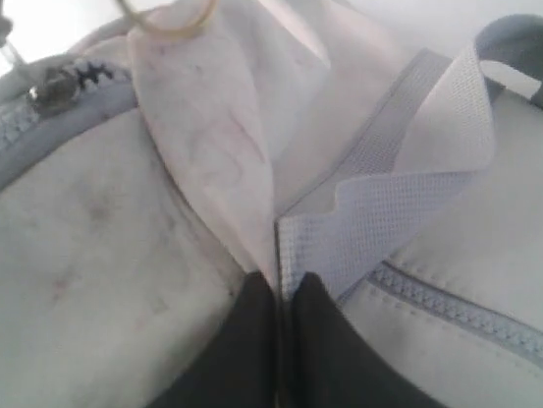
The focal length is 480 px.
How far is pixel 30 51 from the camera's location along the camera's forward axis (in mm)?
366

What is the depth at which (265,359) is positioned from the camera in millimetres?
81

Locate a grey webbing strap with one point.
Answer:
(400, 186)

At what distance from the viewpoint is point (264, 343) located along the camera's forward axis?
0.281 ft

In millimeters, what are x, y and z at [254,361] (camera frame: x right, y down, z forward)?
(-3, 26, 80)

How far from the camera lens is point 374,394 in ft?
0.23

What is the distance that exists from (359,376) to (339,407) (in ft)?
0.04

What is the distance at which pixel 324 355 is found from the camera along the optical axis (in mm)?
84

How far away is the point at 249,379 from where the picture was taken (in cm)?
7.5

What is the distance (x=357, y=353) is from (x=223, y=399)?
0.02 meters

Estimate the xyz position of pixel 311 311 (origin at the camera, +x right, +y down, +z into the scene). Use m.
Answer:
(0.008, 0.022, 0.099)

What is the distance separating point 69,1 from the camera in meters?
0.37

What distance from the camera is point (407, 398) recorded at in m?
0.07

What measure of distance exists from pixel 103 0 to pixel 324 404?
364 mm
